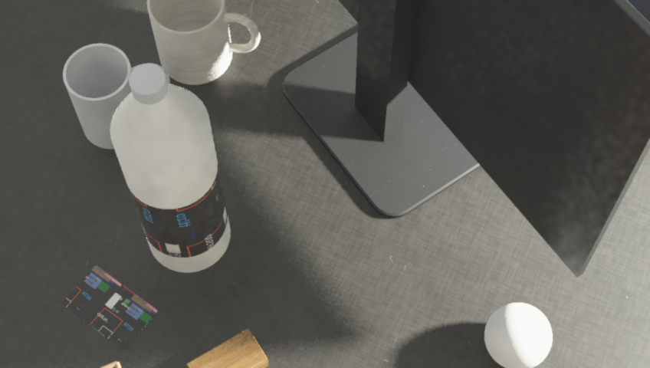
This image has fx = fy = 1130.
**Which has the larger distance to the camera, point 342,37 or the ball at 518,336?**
point 342,37

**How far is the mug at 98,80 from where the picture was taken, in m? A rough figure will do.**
1.2

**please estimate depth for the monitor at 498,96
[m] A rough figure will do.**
1.0

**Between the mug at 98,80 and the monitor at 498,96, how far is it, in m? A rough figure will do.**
0.5

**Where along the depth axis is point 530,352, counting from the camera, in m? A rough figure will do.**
1.1

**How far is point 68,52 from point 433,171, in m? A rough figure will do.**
0.4

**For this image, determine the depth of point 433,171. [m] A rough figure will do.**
1.2

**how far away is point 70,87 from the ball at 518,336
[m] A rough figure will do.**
0.5

